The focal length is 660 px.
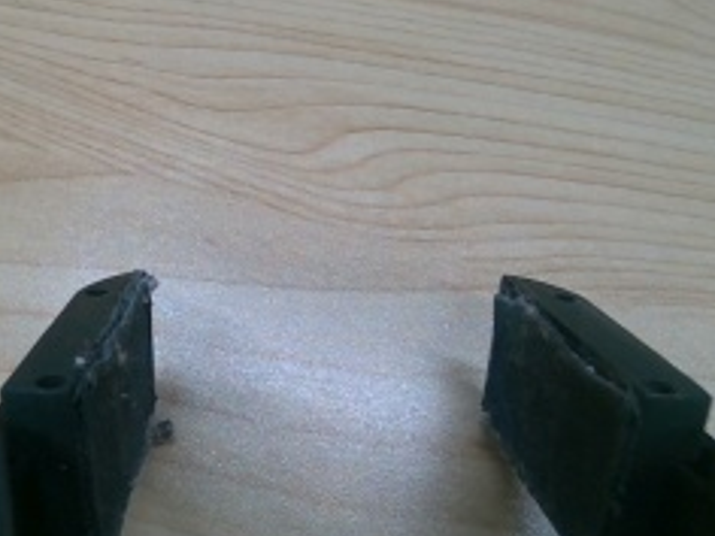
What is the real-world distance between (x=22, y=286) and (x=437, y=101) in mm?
92

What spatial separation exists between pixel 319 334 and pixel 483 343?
2.8 cm

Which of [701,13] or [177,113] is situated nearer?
[177,113]

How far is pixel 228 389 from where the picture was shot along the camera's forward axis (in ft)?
0.34

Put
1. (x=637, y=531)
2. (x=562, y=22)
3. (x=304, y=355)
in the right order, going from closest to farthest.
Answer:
1. (x=637, y=531)
2. (x=304, y=355)
3. (x=562, y=22)

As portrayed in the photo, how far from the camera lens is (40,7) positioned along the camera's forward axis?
0.15 metres

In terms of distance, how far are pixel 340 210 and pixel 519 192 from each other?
3.6 centimetres

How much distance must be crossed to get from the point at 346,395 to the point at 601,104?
88 millimetres

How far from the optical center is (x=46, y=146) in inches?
5.01

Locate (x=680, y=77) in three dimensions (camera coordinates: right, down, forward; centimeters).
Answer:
(7.0, -4.2, 15.8)

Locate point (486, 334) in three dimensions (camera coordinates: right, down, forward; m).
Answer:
(0.022, 0.012, 0.117)

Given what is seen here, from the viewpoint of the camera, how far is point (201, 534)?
0.304 ft

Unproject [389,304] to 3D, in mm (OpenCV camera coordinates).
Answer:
(5, 6, 118)

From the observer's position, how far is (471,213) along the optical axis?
130 millimetres

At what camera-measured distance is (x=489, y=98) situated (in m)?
0.15

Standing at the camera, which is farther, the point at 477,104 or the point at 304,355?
the point at 477,104

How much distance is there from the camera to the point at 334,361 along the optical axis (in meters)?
0.11

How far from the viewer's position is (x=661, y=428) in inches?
2.78

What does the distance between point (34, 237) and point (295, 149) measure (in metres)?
0.05

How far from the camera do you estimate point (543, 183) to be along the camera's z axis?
13.7cm

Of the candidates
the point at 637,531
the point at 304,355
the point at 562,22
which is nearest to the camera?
the point at 637,531

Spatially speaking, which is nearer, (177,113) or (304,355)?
(304,355)
